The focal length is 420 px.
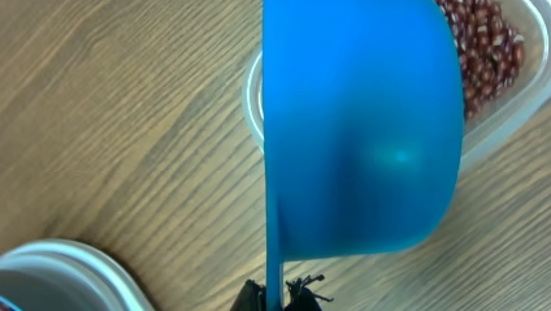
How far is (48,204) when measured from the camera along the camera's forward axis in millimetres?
331

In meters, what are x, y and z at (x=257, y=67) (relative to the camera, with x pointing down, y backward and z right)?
(-0.047, -0.224, -0.009)

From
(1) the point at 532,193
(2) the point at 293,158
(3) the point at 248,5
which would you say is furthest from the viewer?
(3) the point at 248,5

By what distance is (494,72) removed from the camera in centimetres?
23.0

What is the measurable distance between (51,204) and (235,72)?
17.8 cm

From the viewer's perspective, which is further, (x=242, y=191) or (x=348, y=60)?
(x=242, y=191)

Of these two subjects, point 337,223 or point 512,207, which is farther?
point 512,207

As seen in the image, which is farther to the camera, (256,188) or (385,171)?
(256,188)

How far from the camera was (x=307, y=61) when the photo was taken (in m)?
0.086

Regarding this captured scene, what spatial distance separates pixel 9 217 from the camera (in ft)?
1.110

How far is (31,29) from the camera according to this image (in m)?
0.329

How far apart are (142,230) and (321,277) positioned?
0.449 ft

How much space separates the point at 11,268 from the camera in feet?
0.932

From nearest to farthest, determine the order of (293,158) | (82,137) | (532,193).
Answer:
(293,158), (532,193), (82,137)

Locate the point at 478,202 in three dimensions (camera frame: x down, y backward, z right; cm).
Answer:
(3.1, -27.3, 13.4)

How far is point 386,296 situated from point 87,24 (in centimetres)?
29.4

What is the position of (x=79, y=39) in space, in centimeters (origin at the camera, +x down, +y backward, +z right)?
(-8.8, -32.2, -14.8)

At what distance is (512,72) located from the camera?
22.5 centimetres

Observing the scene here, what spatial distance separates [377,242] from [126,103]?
26.4 centimetres

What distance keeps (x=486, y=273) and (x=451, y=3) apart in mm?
174

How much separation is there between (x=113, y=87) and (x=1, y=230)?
0.149 meters

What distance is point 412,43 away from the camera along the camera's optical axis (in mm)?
91

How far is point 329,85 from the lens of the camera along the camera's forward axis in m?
0.085
